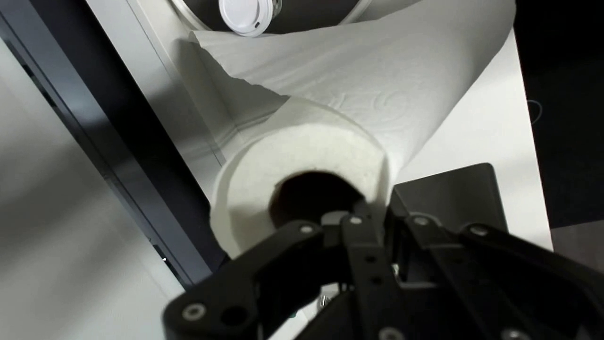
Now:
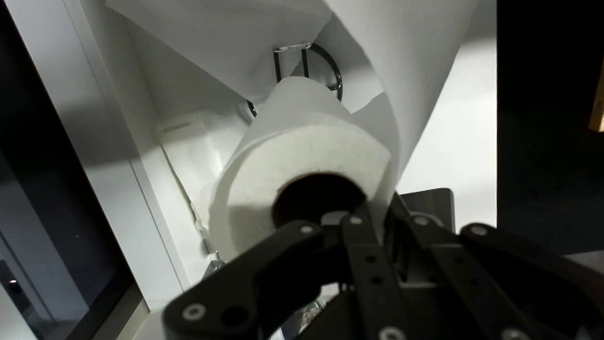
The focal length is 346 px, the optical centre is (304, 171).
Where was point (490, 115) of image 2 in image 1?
[518, 95]
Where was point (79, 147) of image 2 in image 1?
[191, 166]
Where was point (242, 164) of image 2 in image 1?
moved
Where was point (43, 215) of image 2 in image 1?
[176, 213]
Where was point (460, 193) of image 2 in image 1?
[501, 166]
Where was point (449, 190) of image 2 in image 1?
[489, 164]
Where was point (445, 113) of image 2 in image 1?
[474, 99]
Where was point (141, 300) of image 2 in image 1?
hidden
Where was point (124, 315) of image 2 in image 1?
hidden
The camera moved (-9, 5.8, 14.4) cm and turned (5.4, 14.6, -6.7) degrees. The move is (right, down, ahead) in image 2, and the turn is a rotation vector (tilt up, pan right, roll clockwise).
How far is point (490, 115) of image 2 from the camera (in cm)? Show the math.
Same point in image 1: (518, 95)
Lens distortion: small
With the camera's turn undone = (518, 95) rotated by (-5.4, -14.6, 6.7) degrees = (414, 153)
Disparity in x = 414 - 490 = -76 px
Pixels from centre = 414 - 304 = 110 px
Depth = (focal length * move right - pixels from centre * move ahead) / disparity = (346 * (-9) - 110 * 14.4) / (-76) = (-3114 - 1584) / (-76) = -4698 / (-76) = 61.8 cm
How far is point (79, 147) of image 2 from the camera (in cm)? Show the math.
Same point in image 1: (191, 166)
Lens distortion: small
With the camera's turn undone = (191, 166) rotated by (-5.4, -14.6, 6.7) degrees = (81, 180)
Disparity in y = 180 - 147 = 33 px
Pixels from centre = 180 - 171 = 9 px
Depth = (focal length * move down - pixels from centre * move ahead) / disparity = (346 * 5.8 - 9 * 14.4) / 33 = (2006.8 - 129.6) / 33 = 1877.2 / 33 = 56.9 cm
